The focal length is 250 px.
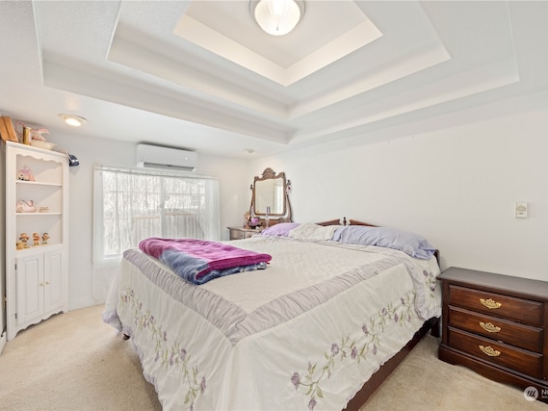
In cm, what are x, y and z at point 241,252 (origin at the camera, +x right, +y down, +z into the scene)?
(-22, 33, 175)

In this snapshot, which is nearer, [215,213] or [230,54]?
[230,54]

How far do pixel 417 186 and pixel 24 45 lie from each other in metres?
3.22

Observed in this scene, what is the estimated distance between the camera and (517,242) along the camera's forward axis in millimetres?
1987

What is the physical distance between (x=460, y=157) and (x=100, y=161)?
13.6ft

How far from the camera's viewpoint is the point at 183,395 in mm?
1130

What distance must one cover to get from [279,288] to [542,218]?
2195 millimetres

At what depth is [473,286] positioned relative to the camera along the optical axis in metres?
1.80

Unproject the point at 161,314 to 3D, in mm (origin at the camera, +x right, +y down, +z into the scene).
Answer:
(-652, 635, 1508)

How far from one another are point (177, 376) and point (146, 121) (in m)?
2.37

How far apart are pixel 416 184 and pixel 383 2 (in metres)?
1.74

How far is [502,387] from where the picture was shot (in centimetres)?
163

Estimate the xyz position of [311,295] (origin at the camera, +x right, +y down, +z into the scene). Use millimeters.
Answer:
(187, 444, 1228)

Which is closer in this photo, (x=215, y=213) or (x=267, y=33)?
(x=267, y=33)

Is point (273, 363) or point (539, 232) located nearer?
point (273, 363)

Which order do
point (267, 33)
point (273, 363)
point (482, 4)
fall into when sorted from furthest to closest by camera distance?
1. point (267, 33)
2. point (482, 4)
3. point (273, 363)

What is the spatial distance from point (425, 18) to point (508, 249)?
6.34ft

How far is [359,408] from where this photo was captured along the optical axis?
1.46 metres

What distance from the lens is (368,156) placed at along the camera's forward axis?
303 centimetres

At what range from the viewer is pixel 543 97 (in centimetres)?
188

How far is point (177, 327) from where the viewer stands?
131 cm

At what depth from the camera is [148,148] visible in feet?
11.5

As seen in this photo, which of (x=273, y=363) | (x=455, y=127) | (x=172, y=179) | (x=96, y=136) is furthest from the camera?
(x=172, y=179)
